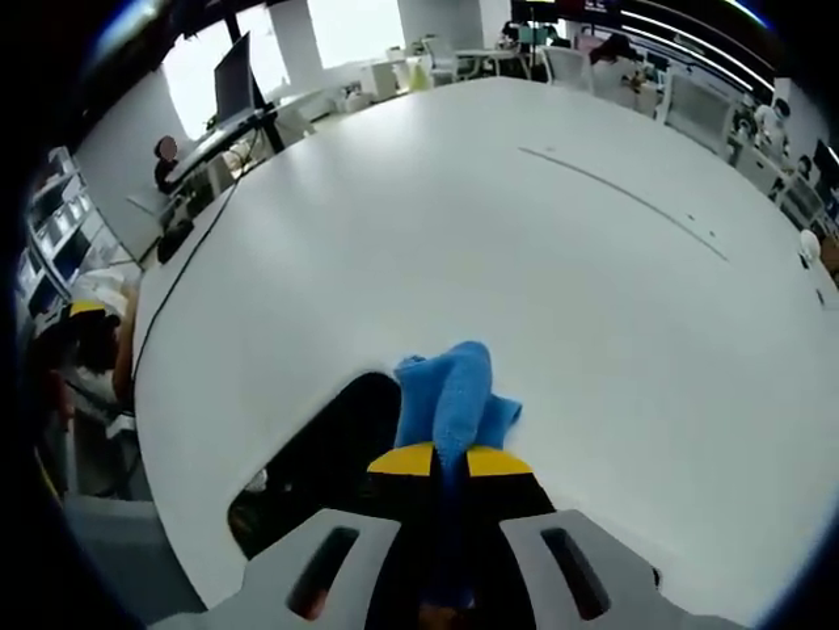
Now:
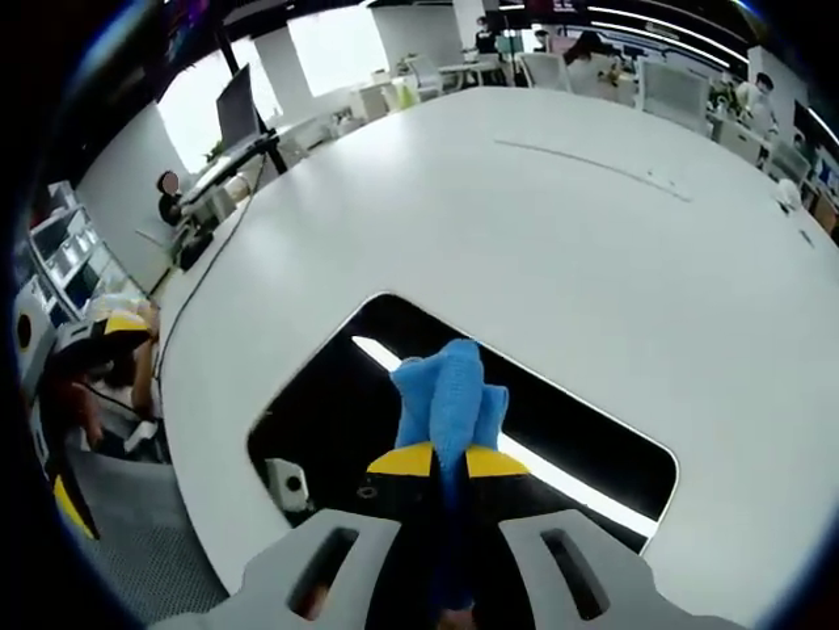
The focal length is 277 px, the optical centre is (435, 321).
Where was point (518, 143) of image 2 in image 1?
[543, 152]
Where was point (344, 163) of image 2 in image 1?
[343, 149]
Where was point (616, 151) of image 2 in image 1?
[649, 178]
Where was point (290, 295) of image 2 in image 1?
[265, 328]
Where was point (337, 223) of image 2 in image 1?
[324, 234]
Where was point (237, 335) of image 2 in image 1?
[209, 365]
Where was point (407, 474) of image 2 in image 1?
on the gripper
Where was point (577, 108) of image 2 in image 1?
[604, 116]
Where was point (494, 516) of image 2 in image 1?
on the gripper
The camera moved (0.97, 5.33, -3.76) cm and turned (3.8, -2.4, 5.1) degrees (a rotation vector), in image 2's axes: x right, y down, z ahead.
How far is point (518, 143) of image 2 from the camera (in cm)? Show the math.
Match in image 1: (543, 152)
Lens distortion: too large to triangulate
Depth by eye ≈ 33.3 cm
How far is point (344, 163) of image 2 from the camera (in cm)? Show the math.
Match in image 1: (343, 149)
Lens distortion: too large to triangulate
Depth by eye ≈ 42.5 cm
